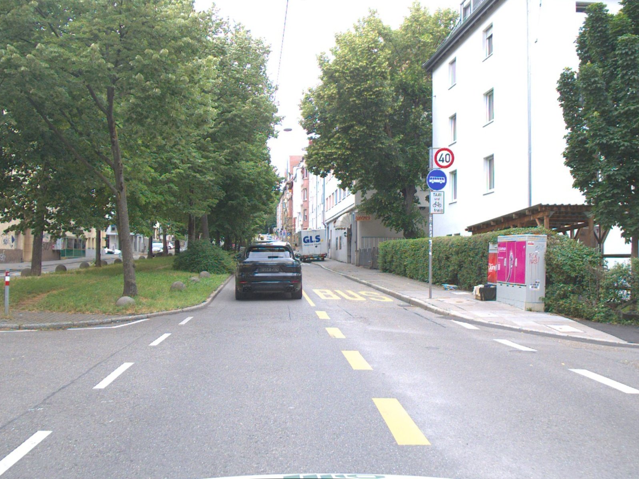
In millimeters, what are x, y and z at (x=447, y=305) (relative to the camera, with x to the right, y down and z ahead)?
(3370, 1650, 17086)

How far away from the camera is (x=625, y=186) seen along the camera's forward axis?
1535 cm

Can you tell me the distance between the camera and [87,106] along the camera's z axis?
17484mm

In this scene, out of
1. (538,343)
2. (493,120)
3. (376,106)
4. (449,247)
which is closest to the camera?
(538,343)

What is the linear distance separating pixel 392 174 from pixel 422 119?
748 centimetres

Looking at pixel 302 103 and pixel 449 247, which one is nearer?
pixel 449 247

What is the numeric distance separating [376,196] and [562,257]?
25338mm

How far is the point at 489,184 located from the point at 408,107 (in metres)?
14.1

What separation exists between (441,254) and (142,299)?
12161 mm

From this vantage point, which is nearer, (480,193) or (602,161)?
(602,161)

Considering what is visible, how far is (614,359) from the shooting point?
32.1 feet

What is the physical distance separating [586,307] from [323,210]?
6188 cm

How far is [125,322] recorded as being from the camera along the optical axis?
44.8ft

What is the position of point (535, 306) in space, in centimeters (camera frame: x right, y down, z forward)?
(530, 157, 1602)

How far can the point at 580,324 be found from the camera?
1414 cm

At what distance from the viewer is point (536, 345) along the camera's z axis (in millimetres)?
11057

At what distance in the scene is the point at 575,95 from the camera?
17116 mm

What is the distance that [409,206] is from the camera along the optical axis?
1565 inches

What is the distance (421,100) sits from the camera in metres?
40.6

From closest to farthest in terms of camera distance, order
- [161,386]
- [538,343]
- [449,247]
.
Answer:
1. [161,386]
2. [538,343]
3. [449,247]

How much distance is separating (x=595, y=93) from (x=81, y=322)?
12.7m

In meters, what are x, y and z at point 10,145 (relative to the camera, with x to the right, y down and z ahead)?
(-7.48, -2.16, 15.36)

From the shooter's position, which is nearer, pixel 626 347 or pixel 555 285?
pixel 626 347
